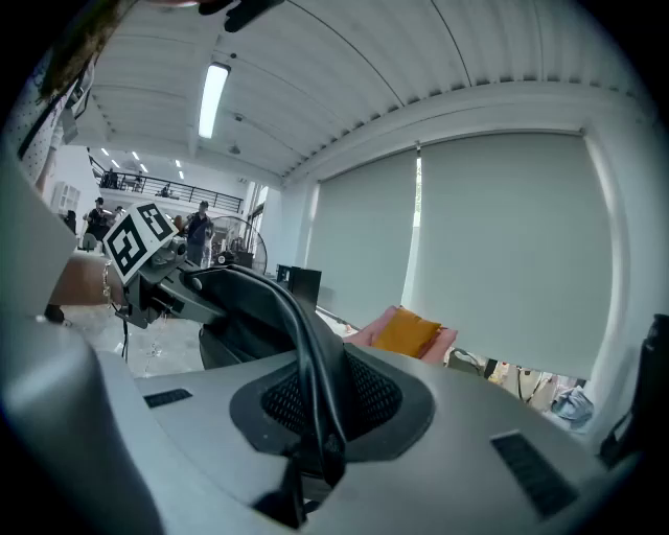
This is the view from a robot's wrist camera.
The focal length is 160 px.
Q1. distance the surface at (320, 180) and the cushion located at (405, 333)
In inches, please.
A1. Roughly 109.7 in.

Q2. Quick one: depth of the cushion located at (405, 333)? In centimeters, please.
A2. Its depth is about 95.7 cm.

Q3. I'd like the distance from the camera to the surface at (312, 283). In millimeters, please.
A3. I'd estimate 1872 mm.

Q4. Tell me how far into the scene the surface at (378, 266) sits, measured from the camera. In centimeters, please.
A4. Somewhere near 170.5 cm.

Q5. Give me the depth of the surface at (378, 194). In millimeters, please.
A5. Maybe 1789 mm.

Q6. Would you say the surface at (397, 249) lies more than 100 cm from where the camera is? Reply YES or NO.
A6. YES

